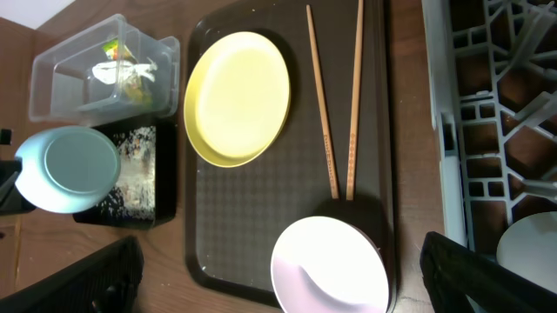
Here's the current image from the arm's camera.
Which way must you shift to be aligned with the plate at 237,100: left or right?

Left

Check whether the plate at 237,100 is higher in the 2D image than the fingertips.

Yes

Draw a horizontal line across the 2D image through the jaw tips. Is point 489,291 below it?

Yes

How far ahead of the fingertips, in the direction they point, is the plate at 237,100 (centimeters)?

32.3 centimeters

